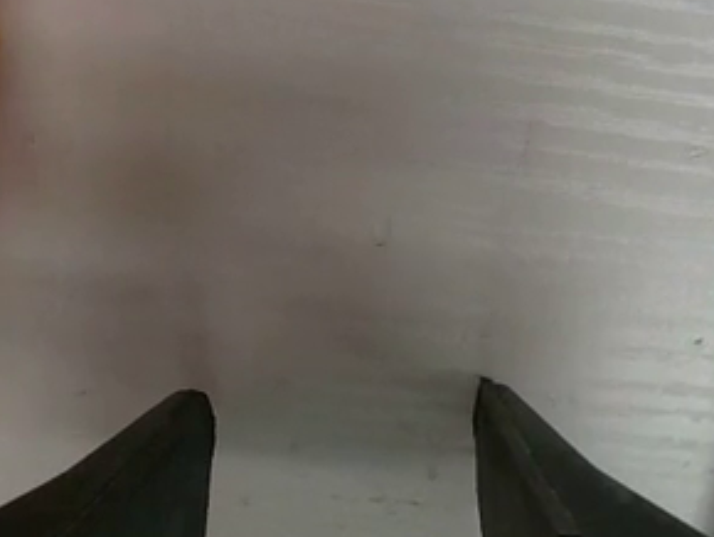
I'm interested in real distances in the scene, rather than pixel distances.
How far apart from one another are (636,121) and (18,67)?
0.088m

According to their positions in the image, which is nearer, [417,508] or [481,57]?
[481,57]

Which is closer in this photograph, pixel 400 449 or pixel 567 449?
pixel 567 449

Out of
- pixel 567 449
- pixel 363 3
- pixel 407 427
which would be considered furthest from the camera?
pixel 407 427

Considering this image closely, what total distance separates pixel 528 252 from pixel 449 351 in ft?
0.065

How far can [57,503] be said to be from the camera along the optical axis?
9.7 cm

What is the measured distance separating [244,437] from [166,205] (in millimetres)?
40

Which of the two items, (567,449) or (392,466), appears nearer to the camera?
(567,449)

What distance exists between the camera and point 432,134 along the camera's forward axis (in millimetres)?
139

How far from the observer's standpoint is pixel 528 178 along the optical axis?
5.49 inches

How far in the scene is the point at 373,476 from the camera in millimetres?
158

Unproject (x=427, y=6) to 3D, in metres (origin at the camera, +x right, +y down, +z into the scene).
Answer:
(0.010, -0.036, 0.133)

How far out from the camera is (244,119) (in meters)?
0.140

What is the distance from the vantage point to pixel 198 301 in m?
0.151

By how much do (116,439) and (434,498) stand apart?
6.0cm

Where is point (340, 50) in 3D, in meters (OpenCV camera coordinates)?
(-0.002, -0.030, 0.136)

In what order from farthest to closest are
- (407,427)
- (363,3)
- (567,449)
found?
(407,427)
(363,3)
(567,449)

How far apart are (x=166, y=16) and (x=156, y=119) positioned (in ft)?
0.048

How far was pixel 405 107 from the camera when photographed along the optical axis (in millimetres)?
138

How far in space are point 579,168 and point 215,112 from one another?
5.3cm

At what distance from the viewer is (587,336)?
5.77 inches

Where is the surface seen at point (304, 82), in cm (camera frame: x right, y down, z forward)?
(-0.7, -2.6, 13.8)

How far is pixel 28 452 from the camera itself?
0.536ft
